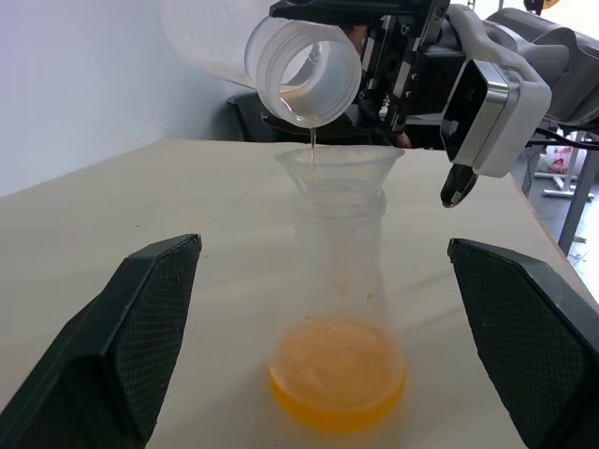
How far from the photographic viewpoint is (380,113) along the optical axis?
0.709 ft

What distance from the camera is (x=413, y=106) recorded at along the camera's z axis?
203 mm

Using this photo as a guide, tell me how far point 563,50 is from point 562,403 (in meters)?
0.247

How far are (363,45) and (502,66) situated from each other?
7.1cm

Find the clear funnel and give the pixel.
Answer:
[338,161]

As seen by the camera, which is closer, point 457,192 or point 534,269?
point 534,269

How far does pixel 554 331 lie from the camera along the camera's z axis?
2.45 inches

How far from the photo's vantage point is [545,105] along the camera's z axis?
5.83 inches

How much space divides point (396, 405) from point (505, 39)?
0.221 m

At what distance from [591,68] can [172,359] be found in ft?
0.964

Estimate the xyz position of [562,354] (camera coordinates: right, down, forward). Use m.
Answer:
(0.044, 0.021, 0.060)

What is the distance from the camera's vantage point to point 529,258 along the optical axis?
0.253ft

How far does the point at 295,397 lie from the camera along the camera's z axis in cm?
22.3

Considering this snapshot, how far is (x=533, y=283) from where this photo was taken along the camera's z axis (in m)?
0.069

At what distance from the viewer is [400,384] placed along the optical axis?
23.0cm

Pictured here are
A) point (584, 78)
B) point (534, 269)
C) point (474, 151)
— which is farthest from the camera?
point (584, 78)

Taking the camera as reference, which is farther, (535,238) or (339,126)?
(535,238)

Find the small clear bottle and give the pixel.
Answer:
(338, 271)

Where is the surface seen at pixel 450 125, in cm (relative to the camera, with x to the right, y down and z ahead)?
(7.8, -5.1, 18.6)
